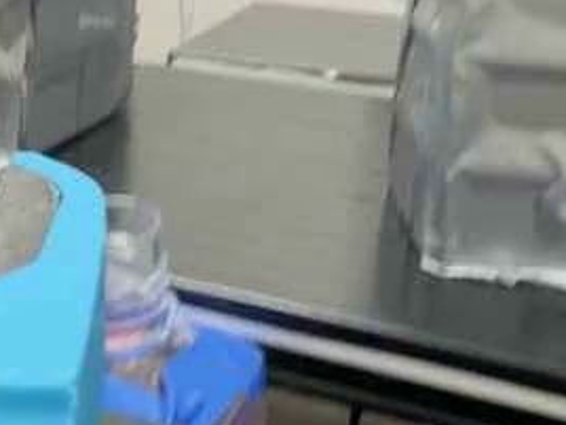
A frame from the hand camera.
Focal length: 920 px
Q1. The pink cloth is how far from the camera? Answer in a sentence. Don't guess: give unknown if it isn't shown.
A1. unknown

Q2. is the surface at (x=322, y=81) nearer to camera compared to the surface at (x=172, y=330)
A2. no

Q3. The surface at (x=134, y=400) is how far from the camera? Tell me briefly.
A3. 234mm.

